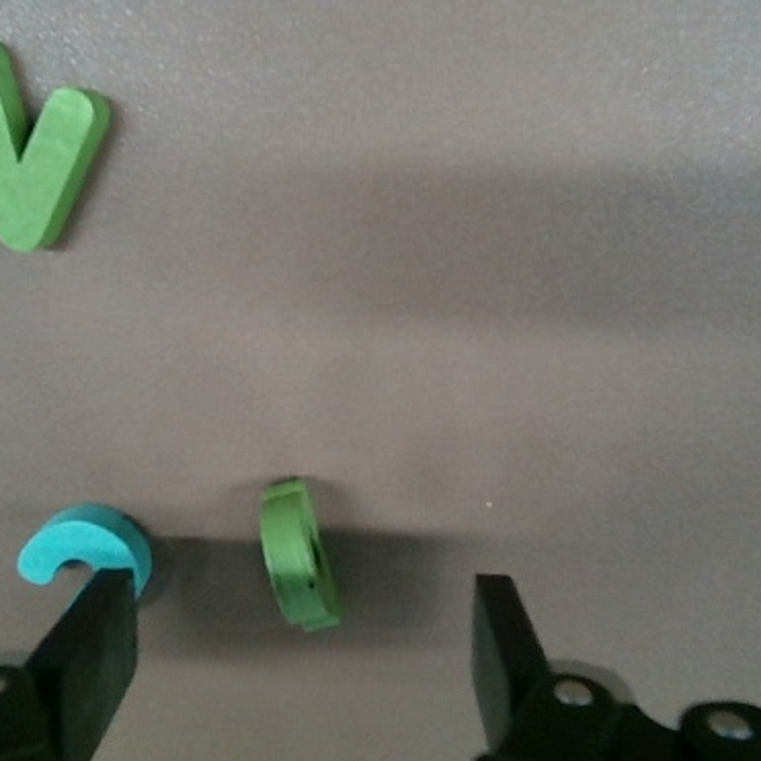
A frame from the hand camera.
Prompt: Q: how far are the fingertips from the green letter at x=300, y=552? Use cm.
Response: 3.1

